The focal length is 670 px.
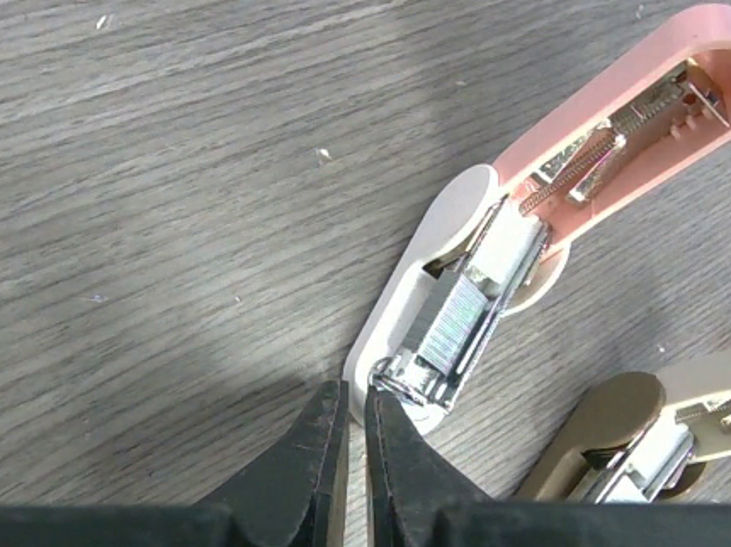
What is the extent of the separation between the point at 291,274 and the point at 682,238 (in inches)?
5.15

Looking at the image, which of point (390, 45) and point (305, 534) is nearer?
point (305, 534)

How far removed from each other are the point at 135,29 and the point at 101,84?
0.046ft

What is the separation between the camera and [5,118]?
13.1 centimetres

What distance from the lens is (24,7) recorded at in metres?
0.134

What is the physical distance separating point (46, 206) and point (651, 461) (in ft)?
0.516

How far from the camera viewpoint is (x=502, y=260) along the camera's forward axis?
154 millimetres

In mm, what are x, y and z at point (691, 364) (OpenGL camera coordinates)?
(85, -24, -172)

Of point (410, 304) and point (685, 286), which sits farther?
point (685, 286)

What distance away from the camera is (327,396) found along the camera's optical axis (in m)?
0.132

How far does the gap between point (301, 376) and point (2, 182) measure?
0.241 feet

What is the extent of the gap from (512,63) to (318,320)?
0.090 meters

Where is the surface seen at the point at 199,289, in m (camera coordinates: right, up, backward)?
(-0.036, -0.004, -0.145)

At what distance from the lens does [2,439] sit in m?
0.126

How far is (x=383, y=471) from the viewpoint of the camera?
0.304 ft

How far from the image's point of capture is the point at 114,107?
0.140 m

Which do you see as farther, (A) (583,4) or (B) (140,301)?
(A) (583,4)

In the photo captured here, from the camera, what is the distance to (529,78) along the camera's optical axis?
18.8 centimetres

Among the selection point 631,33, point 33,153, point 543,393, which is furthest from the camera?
point 631,33

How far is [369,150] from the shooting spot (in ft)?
0.542

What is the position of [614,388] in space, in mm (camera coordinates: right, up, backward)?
(69, -32, -184)

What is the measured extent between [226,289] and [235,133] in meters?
0.035

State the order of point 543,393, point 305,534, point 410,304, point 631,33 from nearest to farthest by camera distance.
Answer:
point 305,534
point 410,304
point 543,393
point 631,33
